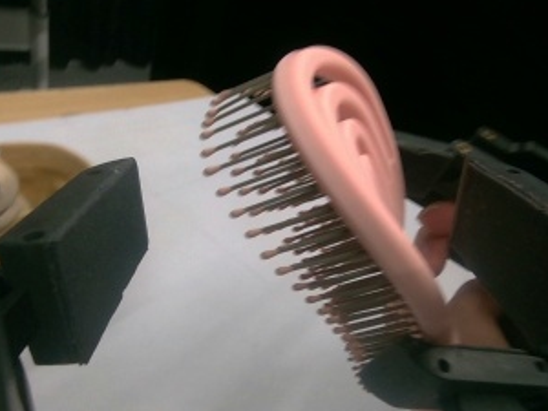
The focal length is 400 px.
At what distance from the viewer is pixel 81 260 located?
84 millimetres

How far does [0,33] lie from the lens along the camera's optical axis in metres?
1.47

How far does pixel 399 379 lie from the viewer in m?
0.08

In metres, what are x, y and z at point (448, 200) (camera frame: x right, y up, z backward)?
(0.070, 0.002, -0.158)

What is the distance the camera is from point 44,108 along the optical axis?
44.8 cm

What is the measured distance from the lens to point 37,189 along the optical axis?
0.25m

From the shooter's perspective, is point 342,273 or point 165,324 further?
point 165,324

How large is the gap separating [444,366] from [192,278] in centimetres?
24.2

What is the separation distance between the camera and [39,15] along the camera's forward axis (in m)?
1.47

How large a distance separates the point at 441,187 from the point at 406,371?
0.303 feet

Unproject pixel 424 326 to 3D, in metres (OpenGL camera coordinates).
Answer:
(0.029, -0.023, -0.076)

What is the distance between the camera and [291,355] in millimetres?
271

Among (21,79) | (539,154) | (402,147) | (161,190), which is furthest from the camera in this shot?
(21,79)

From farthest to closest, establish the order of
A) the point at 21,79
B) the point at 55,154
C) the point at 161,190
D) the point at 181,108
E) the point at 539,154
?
1. the point at 21,79
2. the point at 181,108
3. the point at 161,190
4. the point at 55,154
5. the point at 539,154

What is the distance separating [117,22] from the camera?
2.12 m

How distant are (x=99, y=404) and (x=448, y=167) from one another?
8.09 inches

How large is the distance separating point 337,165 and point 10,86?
2.10 metres

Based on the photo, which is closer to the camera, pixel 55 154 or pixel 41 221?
pixel 41 221

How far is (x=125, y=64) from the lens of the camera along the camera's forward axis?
230.6cm

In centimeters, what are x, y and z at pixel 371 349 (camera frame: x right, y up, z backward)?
(2.1, -3.1, -8.4)

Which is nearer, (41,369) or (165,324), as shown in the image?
(41,369)

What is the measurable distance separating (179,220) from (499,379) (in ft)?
0.98

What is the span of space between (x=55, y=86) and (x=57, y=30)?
0.27 meters
